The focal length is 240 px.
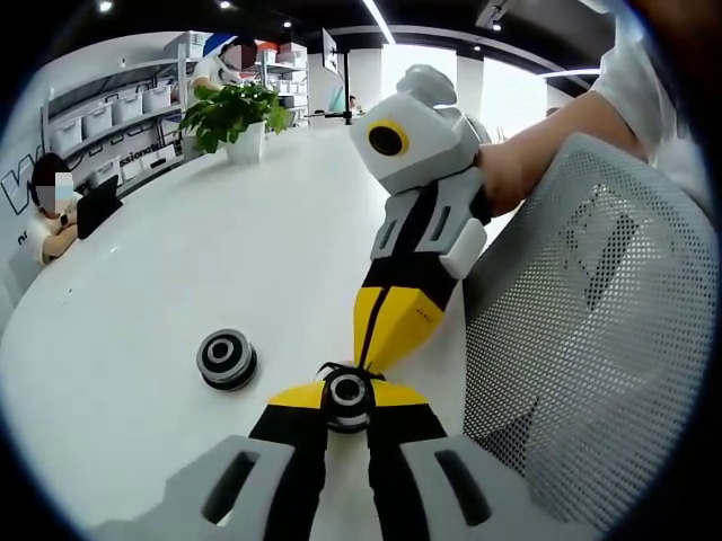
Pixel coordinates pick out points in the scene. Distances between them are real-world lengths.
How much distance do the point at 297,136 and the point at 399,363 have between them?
124.7cm

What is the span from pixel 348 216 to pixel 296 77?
15.849 ft

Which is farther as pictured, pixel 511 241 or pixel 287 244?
pixel 287 244

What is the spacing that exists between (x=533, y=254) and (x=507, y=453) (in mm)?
158

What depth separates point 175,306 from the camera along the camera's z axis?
18.9cm

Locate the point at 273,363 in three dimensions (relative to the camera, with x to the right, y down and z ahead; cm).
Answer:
(-5.9, 6.3, 15.3)

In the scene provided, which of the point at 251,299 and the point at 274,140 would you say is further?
the point at 274,140

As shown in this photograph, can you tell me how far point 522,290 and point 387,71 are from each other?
18.783 ft

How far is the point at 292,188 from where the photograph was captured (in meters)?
0.42

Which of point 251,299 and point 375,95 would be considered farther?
point 375,95

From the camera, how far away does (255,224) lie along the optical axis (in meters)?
0.31

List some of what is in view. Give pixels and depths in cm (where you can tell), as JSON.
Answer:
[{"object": "thin black rubber ring", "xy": [328, 370]}, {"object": "small metal wheel", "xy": [346, 401], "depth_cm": 11.8}]

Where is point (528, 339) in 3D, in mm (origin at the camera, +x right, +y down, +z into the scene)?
(127, 49, 139)

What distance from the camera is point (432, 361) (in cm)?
15.6

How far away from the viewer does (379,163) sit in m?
0.15

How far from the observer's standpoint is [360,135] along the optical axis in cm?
14.0

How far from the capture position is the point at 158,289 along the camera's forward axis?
0.21 meters

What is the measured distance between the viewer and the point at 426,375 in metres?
0.15
